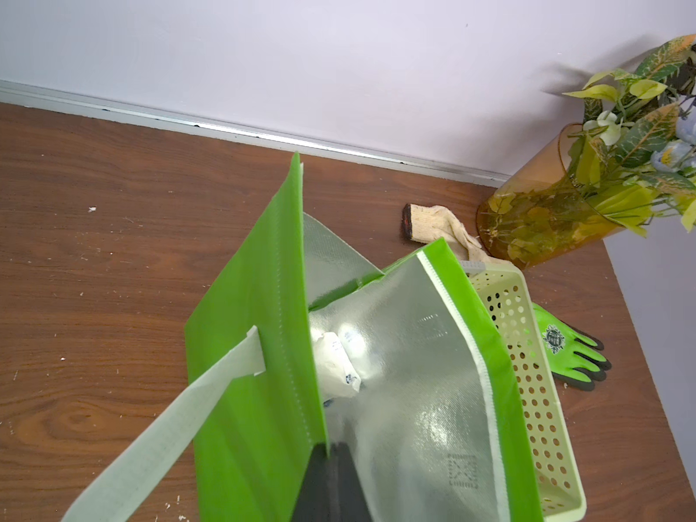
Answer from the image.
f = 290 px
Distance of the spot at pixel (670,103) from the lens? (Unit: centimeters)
40.3 centimeters.
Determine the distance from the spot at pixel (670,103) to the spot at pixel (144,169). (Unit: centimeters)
67.6 centimeters or so.
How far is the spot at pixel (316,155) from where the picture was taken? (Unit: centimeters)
Close to 51.7 centimeters.
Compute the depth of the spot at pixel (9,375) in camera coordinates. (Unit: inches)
10.4 inches or so.
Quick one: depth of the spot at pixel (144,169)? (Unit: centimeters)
It's roughly 39.9 centimeters from the lens.
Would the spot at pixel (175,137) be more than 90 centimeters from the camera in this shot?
no
